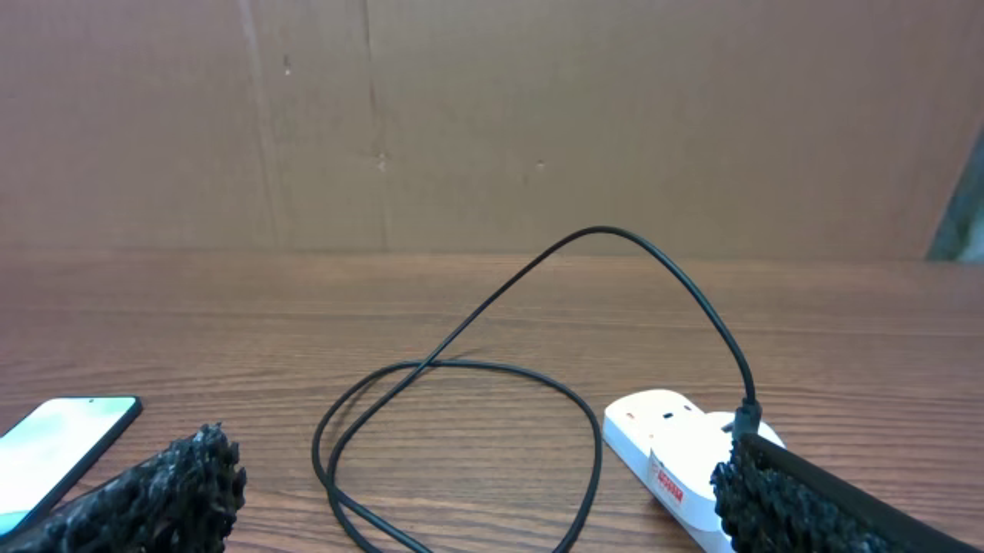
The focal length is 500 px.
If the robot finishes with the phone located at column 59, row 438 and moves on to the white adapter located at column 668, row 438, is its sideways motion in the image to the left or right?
right

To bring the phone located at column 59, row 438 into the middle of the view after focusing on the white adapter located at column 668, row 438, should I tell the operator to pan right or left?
left

